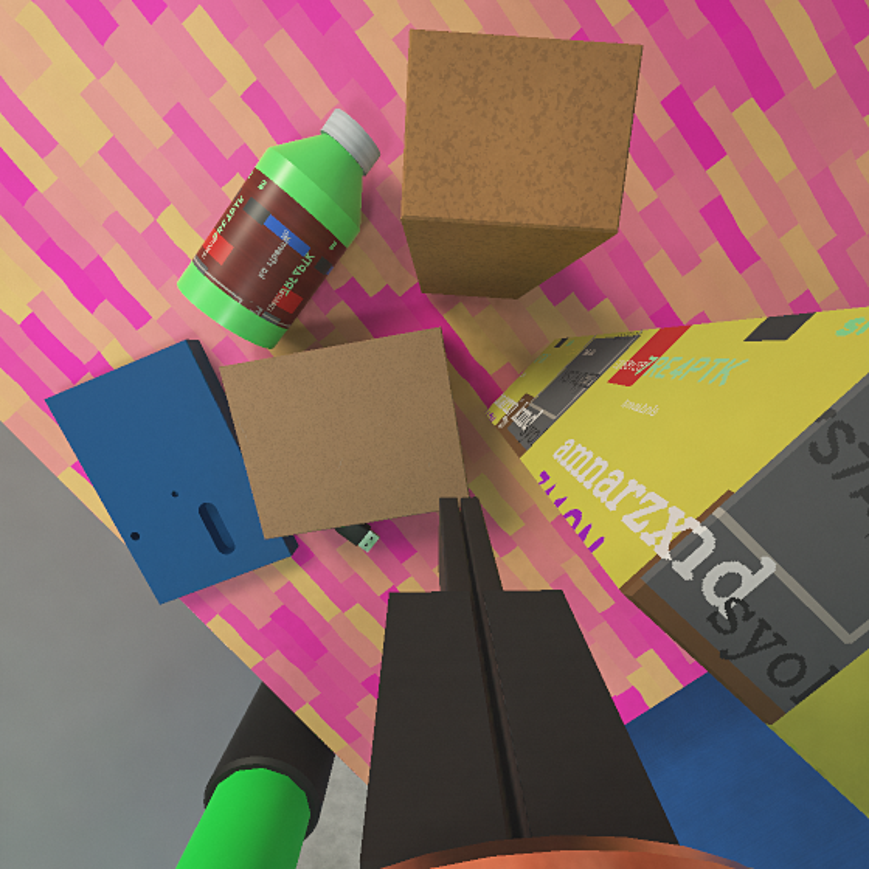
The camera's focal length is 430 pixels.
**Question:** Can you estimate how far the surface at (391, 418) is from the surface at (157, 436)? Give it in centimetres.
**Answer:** 15.9

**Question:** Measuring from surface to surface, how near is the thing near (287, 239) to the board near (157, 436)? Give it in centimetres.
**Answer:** 3.2

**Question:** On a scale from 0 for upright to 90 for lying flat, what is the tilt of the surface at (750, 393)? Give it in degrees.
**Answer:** 0

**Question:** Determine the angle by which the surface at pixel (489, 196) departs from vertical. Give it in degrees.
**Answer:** 90

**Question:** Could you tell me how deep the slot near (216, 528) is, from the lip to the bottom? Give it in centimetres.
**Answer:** 0.9

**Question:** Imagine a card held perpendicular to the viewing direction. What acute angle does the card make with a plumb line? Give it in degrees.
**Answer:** 79

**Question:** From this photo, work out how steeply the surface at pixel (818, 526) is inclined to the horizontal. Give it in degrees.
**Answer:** 0

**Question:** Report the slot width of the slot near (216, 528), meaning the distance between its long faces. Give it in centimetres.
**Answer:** 1.3

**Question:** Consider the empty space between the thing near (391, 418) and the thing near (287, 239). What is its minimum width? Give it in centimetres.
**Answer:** 0.6

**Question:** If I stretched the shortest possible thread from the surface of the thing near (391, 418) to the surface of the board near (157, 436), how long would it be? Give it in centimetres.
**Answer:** 0.6

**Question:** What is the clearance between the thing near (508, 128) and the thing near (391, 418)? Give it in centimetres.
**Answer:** 2.2

